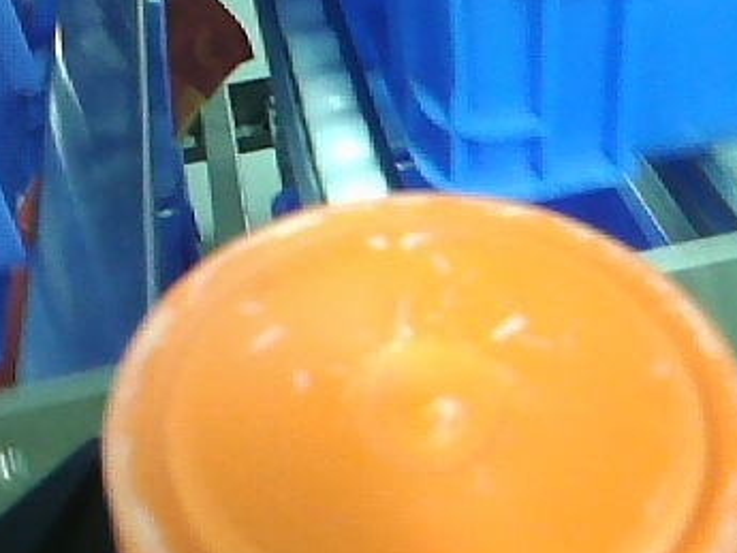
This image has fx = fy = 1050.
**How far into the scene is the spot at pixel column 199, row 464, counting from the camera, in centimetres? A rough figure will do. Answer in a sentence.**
The distance from the camera to the spot at pixel column 199, row 464 is 8 cm.

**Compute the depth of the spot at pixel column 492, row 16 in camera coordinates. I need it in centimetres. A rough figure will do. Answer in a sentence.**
In this image, the depth of the spot at pixel column 492, row 16 is roughly 31 cm.

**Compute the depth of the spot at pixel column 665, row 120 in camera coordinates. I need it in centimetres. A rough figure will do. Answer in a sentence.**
Seen from the camera, the spot at pixel column 665, row 120 lies at a depth of 35 cm.

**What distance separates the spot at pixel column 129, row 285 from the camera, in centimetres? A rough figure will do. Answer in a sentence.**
The range from the camera to the spot at pixel column 129, row 285 is 31 cm.

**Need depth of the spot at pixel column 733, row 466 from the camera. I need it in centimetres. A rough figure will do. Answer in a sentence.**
The spot at pixel column 733, row 466 is at a depth of 8 cm.

